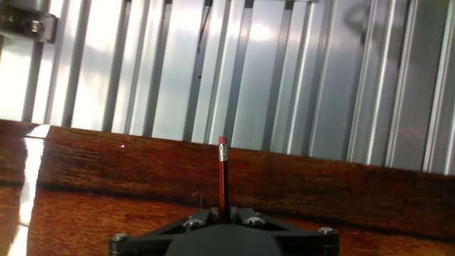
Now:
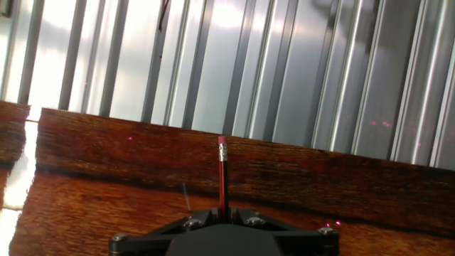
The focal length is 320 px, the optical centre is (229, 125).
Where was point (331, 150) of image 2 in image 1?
[368, 163]
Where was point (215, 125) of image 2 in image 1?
[254, 142]
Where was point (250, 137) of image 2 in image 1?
[288, 153]
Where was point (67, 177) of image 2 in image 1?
[112, 197]
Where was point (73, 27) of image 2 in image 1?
[115, 52]
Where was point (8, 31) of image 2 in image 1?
[52, 57]
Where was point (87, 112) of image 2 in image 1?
[130, 133]
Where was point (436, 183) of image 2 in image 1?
out of view
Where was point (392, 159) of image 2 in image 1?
[425, 171]
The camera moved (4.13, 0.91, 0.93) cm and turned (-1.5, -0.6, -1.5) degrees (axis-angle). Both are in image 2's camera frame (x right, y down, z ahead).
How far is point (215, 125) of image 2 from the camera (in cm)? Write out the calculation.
In image 1: (254, 142)
Lens distortion: small
Without the rotation = (254, 142) rotated by (1.5, 0.6, 1.5) degrees = (257, 134)
Parallax in x = 257 - 215 = 42 px
Pixels from centre = 257 - 229 = 28 px
Depth = (focal length * move right - pixels from centre * move ahead) / parallax = (320 * 4.13 - 28 * 0.93) / 42 = (1321.6 - 26.04) / 42 = 1295.56 / 42 = 30.8 cm
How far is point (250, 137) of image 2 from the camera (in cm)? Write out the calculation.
In image 1: (288, 153)
Lens distortion: small
Without the rotation = (288, 153) rotated by (1.5, 0.6, 1.5) degrees = (291, 146)
Parallax in x = 291 - 250 = 41 px
Pixels from centre = 291 - 229 = 62 px
Depth = (focal length * move right - pixels from centre * move ahead) / parallax = (320 * 4.13 - 62 * 0.93) / 41 = (1321.6 - 57.66) / 41 = 1263.94 / 41 = 30.8 cm
